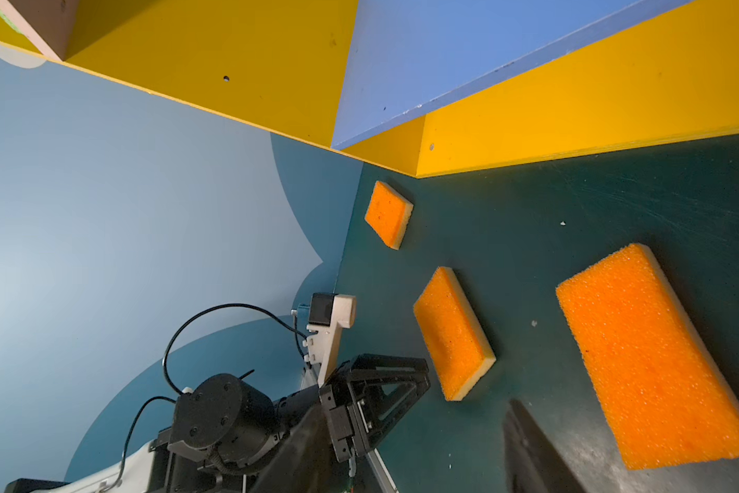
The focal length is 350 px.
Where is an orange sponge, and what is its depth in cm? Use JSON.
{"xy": [455, 339], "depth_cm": 36.0}
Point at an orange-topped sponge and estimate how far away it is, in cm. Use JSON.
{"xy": [674, 414], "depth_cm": 20.0}
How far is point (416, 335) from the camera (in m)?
0.461
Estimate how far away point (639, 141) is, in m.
0.256
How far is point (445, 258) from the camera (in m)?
0.439
